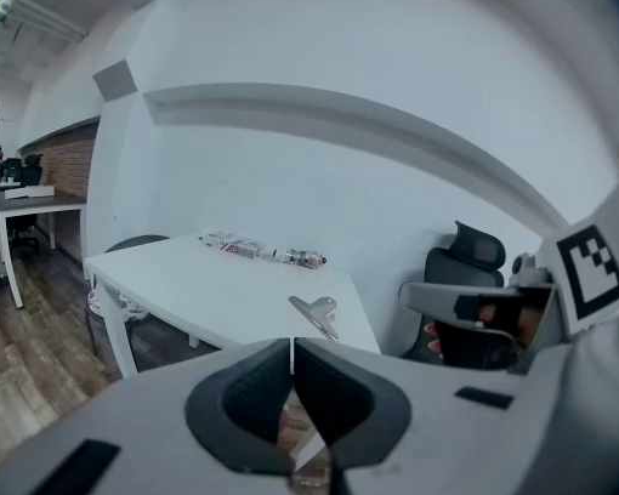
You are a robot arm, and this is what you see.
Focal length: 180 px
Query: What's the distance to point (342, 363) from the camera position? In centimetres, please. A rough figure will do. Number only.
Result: 8
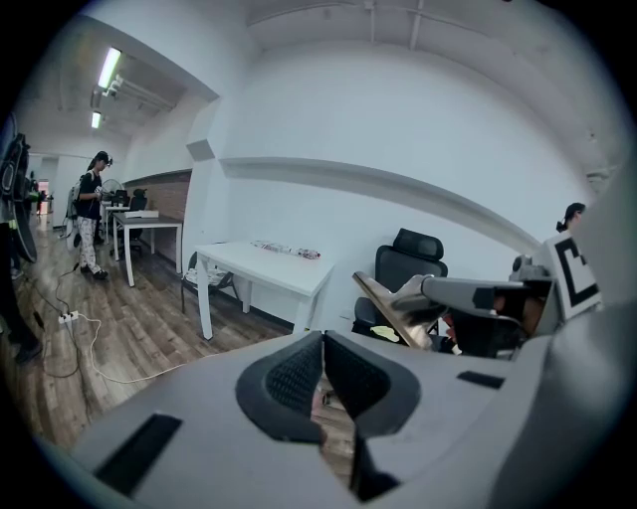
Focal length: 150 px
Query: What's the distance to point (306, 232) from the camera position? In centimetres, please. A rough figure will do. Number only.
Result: 121
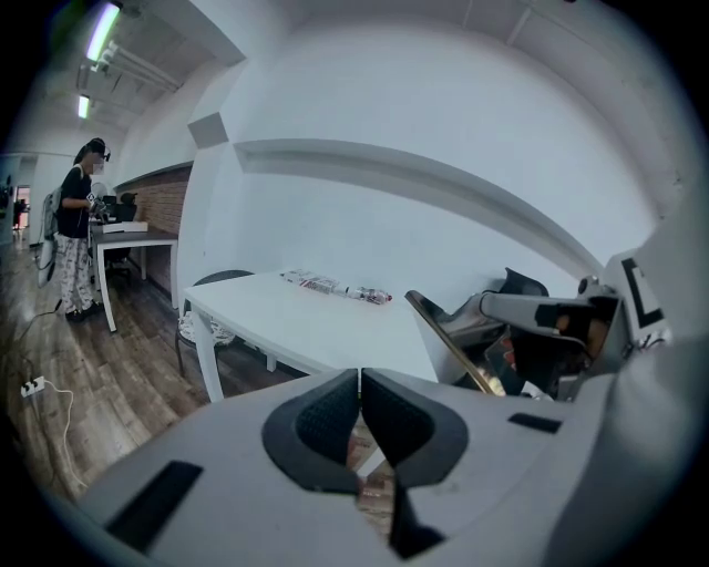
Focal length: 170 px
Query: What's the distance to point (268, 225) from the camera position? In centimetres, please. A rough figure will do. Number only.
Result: 95
